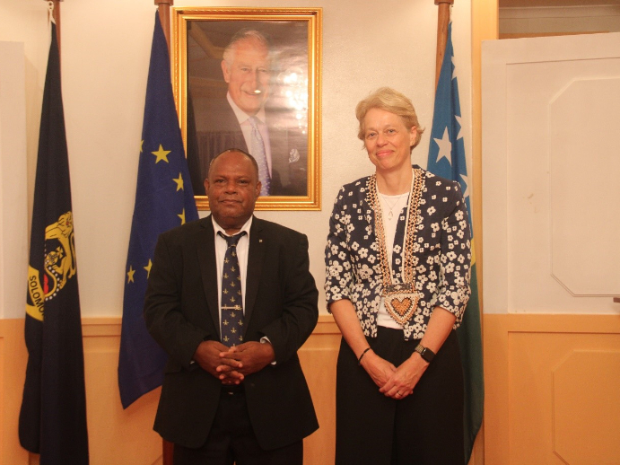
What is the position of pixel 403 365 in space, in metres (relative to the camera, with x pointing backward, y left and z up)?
(-2.03, -0.31, -0.44)

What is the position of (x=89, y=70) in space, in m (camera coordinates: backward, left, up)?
(-3.41, 1.23, 0.90)

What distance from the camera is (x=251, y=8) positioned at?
11.0 ft

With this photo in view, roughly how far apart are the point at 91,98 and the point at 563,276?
8.97ft

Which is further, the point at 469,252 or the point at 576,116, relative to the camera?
the point at 576,116

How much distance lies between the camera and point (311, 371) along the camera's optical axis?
333cm

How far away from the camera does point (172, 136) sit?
10.5ft

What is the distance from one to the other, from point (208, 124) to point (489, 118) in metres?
1.52

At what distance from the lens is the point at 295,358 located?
2.18m

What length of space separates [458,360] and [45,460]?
2.06 m

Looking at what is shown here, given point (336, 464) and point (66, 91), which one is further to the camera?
point (66, 91)

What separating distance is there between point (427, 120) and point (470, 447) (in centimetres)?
173

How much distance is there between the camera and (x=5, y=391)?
3167mm

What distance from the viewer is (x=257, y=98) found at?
3.36m

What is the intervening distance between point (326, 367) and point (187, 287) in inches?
56.2

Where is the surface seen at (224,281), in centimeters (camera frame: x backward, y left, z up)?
(-210, 29, -17)

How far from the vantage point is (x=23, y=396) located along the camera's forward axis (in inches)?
120

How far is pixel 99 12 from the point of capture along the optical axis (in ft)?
11.2

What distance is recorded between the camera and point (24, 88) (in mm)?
3213

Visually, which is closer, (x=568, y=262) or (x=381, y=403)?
(x=381, y=403)

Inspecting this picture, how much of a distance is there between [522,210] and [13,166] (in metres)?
2.69
